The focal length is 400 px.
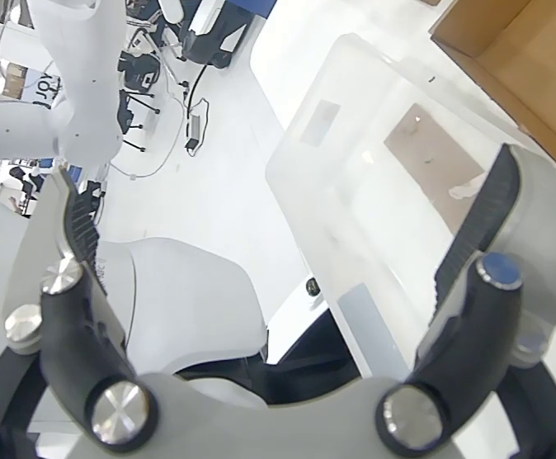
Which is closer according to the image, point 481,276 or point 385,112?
point 481,276

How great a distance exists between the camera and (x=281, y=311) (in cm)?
120.4

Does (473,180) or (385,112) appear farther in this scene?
(385,112)

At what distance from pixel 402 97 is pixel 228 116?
235.6cm

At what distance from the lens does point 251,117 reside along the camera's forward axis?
242.5cm

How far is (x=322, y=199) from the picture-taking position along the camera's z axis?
523 mm

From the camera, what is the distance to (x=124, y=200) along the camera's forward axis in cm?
410.6

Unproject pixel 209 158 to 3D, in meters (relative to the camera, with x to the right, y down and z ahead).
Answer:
(-0.455, -0.506, 2.794)

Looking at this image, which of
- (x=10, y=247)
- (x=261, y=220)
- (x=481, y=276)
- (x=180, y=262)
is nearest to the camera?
(x=481, y=276)

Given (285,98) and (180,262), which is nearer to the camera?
(180,262)

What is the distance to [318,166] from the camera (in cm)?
51.5

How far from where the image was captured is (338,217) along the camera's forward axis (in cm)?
49.8

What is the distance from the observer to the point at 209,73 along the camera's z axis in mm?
3079

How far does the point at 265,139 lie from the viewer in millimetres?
2253

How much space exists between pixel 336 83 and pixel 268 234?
1.66 m

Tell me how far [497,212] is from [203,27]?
9.965ft

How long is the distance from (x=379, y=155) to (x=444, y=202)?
102 millimetres

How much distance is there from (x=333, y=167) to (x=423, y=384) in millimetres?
462

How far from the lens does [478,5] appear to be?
0.31 m

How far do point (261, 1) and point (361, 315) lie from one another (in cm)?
139.4

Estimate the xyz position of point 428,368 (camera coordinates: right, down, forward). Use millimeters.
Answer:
(25, 22, 70)

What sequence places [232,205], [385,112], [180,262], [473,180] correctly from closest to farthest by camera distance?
[473,180]
[385,112]
[180,262]
[232,205]

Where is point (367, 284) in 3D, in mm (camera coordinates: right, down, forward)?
(101, 56, 448)
